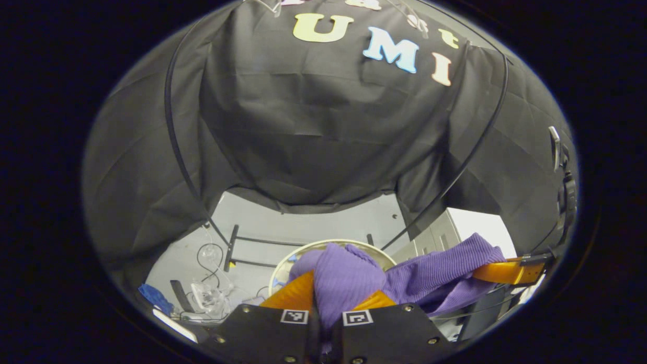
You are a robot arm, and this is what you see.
The spot at column 459, row 140 sits 86.2 centimetres from the camera.
From the lens, the spot at column 425, row 169 is about 116.3 centimetres away.
The estimated depth of the spot at column 201, row 129 from the camera is 67.7 centimetres.
In this image, the depth of the spot at column 252, row 88 is roughly 61.3 centimetres.
A string stretched from the spot at column 459, row 140 to the spot at column 457, row 122 would measure 15.2 centimetres.
The camera is separated from the spot at column 457, row 122 by 82.0 centimetres.
The distance from the spot at column 201, row 129 to the spot at column 271, row 86 is 45.3 centimetres.
The scene depth at the spot at column 235, row 78 is 56.4 centimetres.
